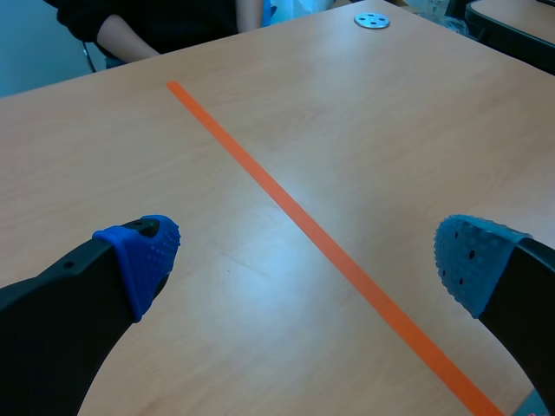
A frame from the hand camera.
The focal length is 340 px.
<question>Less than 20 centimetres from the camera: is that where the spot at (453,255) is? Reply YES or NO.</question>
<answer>YES.</answer>
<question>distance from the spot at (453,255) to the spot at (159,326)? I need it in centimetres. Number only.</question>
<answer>27.1</answer>
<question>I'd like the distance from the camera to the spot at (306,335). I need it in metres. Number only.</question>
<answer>0.300</answer>
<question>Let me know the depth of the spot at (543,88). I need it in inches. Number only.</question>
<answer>22.7</answer>
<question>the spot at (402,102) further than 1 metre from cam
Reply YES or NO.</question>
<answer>NO.</answer>
